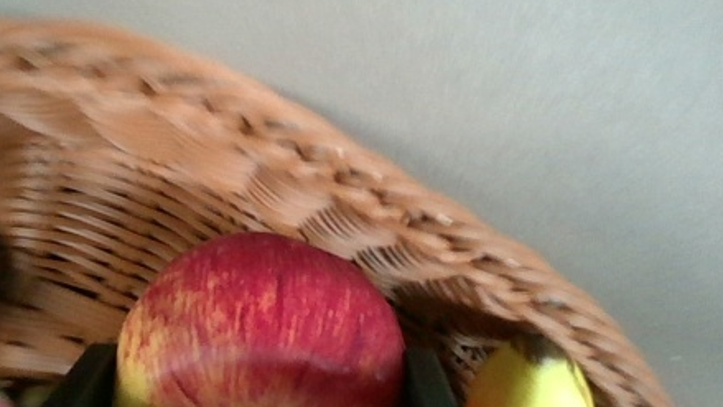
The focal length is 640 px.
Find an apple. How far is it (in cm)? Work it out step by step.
Position in the image: (257, 401)
Endpoints: (117, 386), (401, 393)
Apparent size = sqrt((401 - 117)^2 + (393 - 386)^2) = 284 px
Real size: about 6.1 cm
Distance = focal length * real size / apparent size = 640 * 6.1 / 284 = 13.7 cm
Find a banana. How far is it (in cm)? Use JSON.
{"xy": [529, 384], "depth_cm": 18.7}
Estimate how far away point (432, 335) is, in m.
0.237
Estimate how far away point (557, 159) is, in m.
0.240
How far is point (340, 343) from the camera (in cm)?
13.4
